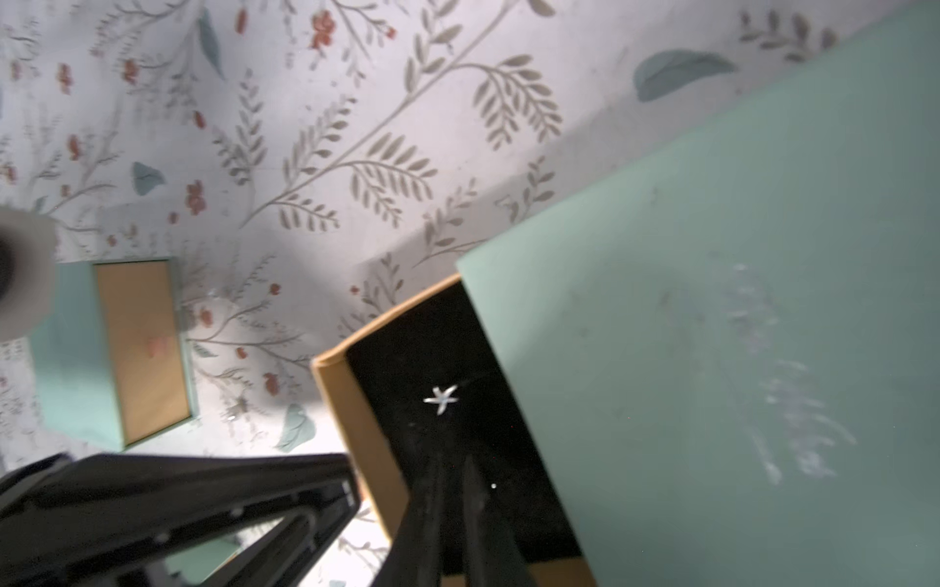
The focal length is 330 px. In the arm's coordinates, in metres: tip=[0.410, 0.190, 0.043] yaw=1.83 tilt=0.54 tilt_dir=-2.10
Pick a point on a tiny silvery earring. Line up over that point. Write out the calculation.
Tiny silvery earring: at (442, 398)
Spot straight below the gripper: (483, 436)
Gap right in the image ≈ -0.016 m
Gap up in the image ≈ 0.010 m
Image right, in the arm's axes = (cos(yaw), sin(yaw)) = (cos(1.83), sin(1.83)) = (-0.256, 0.967)
Image up, in the arm's axes = (-sin(yaw), cos(yaw)) = (-0.967, -0.256)
Move = gap right × image right + gap up × image up = -0.016 × (-0.256, 0.967) + 0.010 × (-0.967, -0.256) = (-0.006, -0.018) m
Goal = tip + move = (0.410, 0.190) + (-0.006, -0.018) = (0.404, 0.172) m
Length of the move = √((-0.006)² + (-0.018)²) = 0.019 m
Lined up to begin with (within 0.02 m)? 0.019 < 0.02, so yes
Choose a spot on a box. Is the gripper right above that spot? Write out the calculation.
Box: at (115, 392)
Spot straight below the gripper: (483, 436)
Gap right in the image ≈ -0.184 m
Gap up in the image ≈ -0.006 m (as if seen from straight overhead; perspective puts the point's pixel above the landing spot)
Image right, in the arm's axes = (cos(yaw), sin(yaw)) = (cos(1.83), sin(1.83)) = (-0.256, 0.967)
Image up, in the arm's axes = (-sin(yaw), cos(yaw)) = (-0.967, -0.256)
Move = gap right × image right + gap up × image up = -0.184 × (-0.256, 0.967) + (-0.006) × (-0.967, -0.256) = (0.053, -0.176) m
Goal = tip + move = (0.410, 0.190) + (0.053, -0.176) = (0.463, 0.014) m
Length of the move = √(0.053² + (-0.176)²) = 0.184 m
Lined up (within 0.02 m)? 0.184 ≥ 0.02, so no
